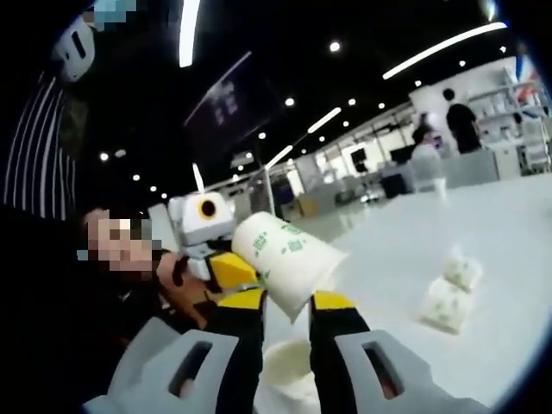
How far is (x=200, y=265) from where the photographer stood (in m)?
0.156

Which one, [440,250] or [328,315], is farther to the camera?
[440,250]

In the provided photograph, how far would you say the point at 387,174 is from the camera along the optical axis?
379.4cm

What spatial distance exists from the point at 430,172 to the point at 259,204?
2094 millimetres

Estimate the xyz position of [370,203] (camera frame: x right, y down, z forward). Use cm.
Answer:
(224.5, -17.9, 449.3)

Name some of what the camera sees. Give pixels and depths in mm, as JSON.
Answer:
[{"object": "white table", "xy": [414, 233], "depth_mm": 514}]

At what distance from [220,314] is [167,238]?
6072mm

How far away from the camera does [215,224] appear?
22.9cm

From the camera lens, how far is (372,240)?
2.058 ft

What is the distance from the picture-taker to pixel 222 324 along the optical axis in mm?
70

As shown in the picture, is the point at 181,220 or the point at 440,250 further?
the point at 440,250

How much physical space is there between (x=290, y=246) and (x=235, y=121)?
26.87 inches

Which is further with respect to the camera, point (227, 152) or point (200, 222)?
point (227, 152)

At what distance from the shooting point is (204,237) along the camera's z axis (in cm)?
21.7

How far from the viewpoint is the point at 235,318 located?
0.075 metres

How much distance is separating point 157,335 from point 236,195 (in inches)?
227.76

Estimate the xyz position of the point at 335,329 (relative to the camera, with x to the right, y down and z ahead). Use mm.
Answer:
(22, 53, 66)

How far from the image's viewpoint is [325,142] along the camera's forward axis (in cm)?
544.8
